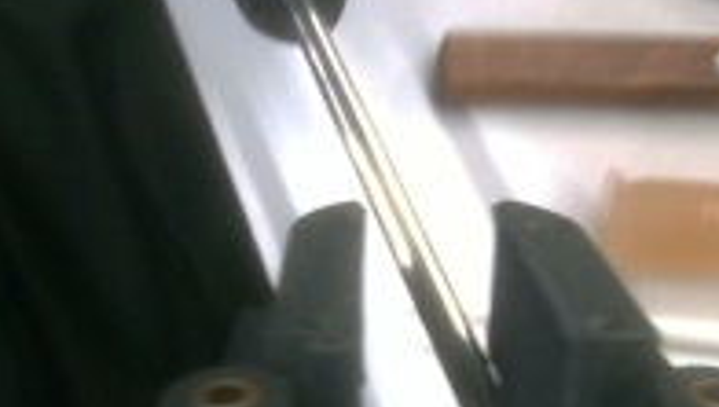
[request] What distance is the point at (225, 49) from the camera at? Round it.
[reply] ~20 centimetres
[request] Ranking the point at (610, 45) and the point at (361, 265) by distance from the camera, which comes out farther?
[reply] the point at (610, 45)
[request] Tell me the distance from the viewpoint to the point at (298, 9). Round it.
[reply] ~15 centimetres
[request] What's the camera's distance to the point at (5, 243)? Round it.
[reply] ~24 centimetres
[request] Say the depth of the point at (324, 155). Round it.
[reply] ~18 centimetres
